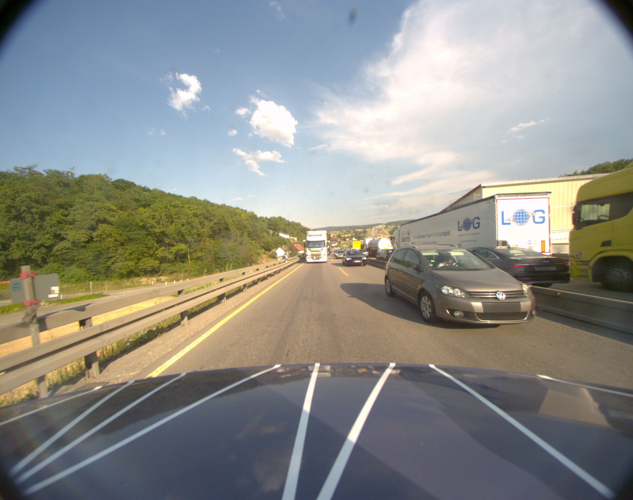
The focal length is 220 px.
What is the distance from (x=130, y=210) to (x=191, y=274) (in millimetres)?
25353

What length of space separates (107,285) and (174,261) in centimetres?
1744

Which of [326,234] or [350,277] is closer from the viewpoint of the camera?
[350,277]

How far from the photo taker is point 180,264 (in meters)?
74.7

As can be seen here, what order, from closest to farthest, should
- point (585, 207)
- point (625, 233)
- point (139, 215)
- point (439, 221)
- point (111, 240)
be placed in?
1. point (625, 233)
2. point (585, 207)
3. point (439, 221)
4. point (111, 240)
5. point (139, 215)

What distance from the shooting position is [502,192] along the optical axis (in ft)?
88.4

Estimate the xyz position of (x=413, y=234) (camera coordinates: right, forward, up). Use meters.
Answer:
(8.92, 20.76, 1.66)

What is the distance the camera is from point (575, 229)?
7.52 m

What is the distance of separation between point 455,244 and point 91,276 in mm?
80777

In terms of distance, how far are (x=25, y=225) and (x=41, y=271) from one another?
36.3 ft

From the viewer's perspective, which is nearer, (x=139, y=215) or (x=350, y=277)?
(x=350, y=277)

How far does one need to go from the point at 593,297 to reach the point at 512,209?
551 cm

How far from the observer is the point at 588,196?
7264 millimetres

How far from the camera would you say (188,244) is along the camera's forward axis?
76.4 meters

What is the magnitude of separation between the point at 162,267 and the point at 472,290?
79970 mm

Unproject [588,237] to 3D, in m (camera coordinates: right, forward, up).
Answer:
(8.80, 7.22, 0.48)

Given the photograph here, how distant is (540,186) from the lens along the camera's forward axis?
88.3 ft

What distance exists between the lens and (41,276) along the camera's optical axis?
53.9 m

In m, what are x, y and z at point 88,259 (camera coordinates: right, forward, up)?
(-58.49, 56.60, -1.87)

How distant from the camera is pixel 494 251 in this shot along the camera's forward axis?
1097 cm

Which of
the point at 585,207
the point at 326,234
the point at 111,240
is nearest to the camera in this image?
the point at 585,207

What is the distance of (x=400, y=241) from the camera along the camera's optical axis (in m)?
24.1

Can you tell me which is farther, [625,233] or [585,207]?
[585,207]
